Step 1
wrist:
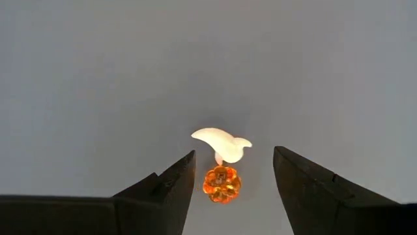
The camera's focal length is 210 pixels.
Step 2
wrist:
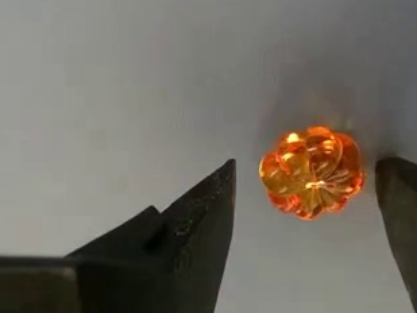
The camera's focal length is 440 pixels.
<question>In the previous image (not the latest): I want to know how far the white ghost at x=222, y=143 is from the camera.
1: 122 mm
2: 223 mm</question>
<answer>1</answer>
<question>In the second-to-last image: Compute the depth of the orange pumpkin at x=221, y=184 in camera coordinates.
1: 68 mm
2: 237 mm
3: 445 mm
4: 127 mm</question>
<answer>4</answer>
